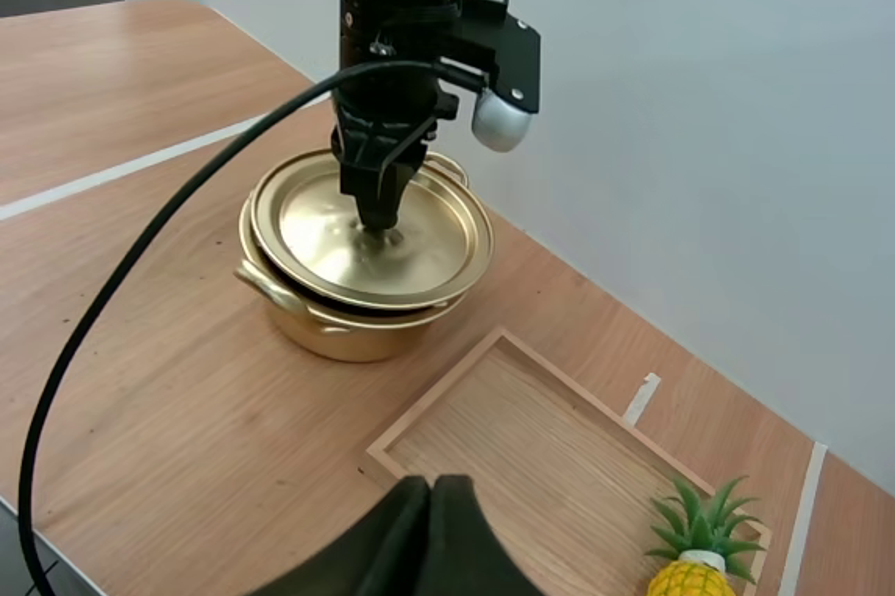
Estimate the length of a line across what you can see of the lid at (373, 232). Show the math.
Real span: about 16.6 cm
Edges: (252, 215), (490, 249)
Span in pixels = sqrt((490 - 252)^2 + (249 - 215)^2) = 240 px
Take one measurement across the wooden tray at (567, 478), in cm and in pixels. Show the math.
Real span: about 19.0 cm
Edges: (425, 394), (648, 548)
Span in pixels = sqrt((648 - 425)^2 + (548 - 394)^2) = 271 px
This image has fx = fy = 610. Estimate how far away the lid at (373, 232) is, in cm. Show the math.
Depth = focal length * real span / span in pixels = 610 * 16.6 / 240 = 42.2 cm
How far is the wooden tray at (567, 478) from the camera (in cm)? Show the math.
Depth = focal length * real span / span in pixels = 610 * 19.0 / 271 = 42.8 cm
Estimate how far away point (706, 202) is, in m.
0.498
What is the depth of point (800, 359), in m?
0.528
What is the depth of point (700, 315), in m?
0.558
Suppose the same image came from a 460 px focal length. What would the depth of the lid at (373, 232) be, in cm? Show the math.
Depth = focal length * real span / span in pixels = 460 * 16.6 / 240 = 31.8 cm
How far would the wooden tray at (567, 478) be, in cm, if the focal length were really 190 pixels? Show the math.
Depth = focal length * real span / span in pixels = 190 * 19.0 / 271 = 13.3 cm
